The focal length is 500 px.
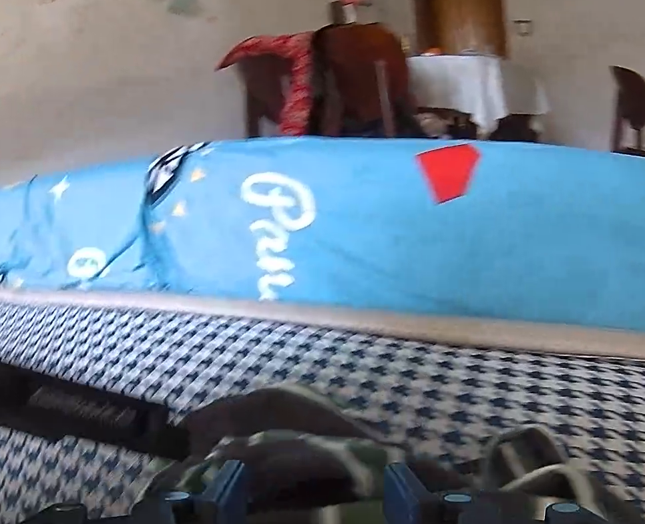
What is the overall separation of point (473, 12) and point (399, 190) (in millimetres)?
4121

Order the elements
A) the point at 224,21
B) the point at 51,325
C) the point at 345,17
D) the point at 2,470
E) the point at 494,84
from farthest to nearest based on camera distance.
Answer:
the point at 345,17, the point at 224,21, the point at 494,84, the point at 51,325, the point at 2,470

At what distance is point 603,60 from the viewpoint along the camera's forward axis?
316.7cm

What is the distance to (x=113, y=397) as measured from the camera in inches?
5.77

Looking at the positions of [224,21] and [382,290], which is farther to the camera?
[224,21]

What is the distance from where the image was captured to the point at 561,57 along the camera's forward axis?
11.095 ft

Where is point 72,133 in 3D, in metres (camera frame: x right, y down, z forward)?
(-0.831, -0.471, 1.504)

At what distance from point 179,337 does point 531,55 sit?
3997 mm

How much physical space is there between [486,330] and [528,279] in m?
0.06

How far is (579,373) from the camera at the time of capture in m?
0.35

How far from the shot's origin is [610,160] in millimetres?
399

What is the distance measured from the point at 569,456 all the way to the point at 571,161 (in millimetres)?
266

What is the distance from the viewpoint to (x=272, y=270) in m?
0.52

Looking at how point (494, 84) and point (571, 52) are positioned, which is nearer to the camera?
point (494, 84)

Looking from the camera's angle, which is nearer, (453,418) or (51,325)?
(453,418)

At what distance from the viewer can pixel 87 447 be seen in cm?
33.1

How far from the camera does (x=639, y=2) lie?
282.0cm

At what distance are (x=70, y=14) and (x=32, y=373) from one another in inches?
69.58

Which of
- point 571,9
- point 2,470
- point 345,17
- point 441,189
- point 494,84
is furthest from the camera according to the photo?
point 571,9

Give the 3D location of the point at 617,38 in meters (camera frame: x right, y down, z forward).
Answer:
(2.200, -1.820, 3.036)

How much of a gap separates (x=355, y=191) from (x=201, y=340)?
0.675ft

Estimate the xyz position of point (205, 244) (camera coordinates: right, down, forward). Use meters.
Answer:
(-0.128, -0.021, 0.543)

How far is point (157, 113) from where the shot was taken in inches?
69.08
